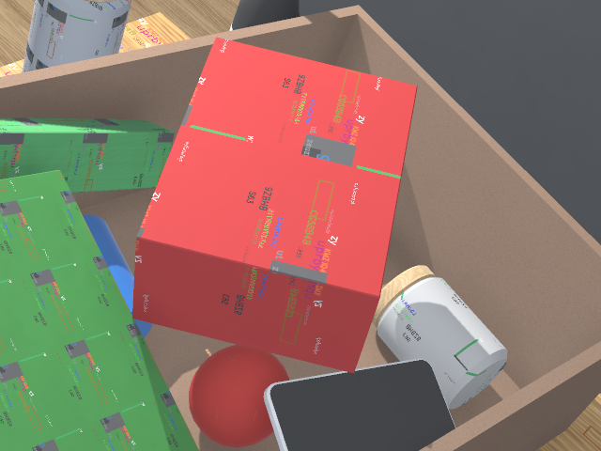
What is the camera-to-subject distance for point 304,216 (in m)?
0.695

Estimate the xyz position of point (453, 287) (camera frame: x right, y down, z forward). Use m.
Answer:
(0.143, 0.058, 0.982)

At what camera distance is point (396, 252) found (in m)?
1.024

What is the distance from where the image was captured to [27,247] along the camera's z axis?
2.296 ft

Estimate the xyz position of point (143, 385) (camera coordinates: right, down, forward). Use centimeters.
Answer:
(-10.6, 10.8, 70.7)

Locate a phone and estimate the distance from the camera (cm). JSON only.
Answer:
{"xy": [361, 410], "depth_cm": 78.9}

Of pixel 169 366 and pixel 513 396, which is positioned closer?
pixel 513 396

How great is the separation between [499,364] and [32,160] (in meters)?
0.415

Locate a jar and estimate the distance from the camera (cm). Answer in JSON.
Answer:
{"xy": [439, 334], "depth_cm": 87.2}

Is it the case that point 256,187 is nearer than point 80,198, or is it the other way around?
point 256,187

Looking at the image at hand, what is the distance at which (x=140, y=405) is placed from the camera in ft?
2.287

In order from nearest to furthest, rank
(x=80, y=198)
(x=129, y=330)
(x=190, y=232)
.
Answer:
(x=190, y=232) < (x=129, y=330) < (x=80, y=198)

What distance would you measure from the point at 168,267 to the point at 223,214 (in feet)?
0.163

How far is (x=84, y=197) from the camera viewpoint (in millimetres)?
918

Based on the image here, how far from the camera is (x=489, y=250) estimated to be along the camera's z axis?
93.5 centimetres

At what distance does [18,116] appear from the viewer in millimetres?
787

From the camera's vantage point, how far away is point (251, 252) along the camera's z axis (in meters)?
0.668

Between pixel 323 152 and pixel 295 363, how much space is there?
22.7 cm

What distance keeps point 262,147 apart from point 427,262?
31.8 cm
